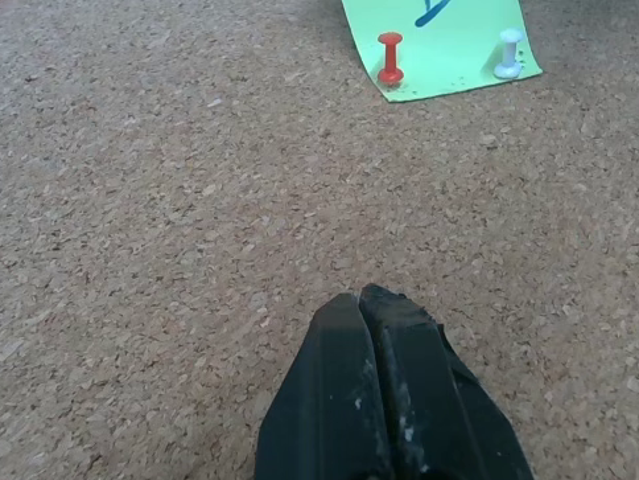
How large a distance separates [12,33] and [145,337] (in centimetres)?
13.4

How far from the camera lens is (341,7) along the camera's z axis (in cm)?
18.7

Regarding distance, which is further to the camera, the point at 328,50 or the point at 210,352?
the point at 328,50

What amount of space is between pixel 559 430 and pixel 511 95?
0.331ft

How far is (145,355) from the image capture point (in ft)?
0.322

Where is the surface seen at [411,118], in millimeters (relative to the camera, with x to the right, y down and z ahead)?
(26, -34, 147)

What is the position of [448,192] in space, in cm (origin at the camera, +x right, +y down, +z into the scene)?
(3.1, -1.2, 12.8)

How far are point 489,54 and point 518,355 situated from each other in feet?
0.351

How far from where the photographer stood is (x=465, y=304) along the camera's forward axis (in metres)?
0.107

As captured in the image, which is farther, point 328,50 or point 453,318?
point 328,50

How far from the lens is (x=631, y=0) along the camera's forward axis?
19.3cm

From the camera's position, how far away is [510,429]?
0.066 m

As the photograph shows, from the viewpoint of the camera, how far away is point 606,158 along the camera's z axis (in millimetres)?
137

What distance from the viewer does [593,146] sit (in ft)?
0.458

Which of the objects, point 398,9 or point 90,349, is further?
point 398,9

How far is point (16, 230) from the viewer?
0.118 metres

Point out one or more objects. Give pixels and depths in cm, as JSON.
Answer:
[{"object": "red pushpin", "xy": [388, 57], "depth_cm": 15.2}]

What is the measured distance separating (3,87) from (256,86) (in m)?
0.076
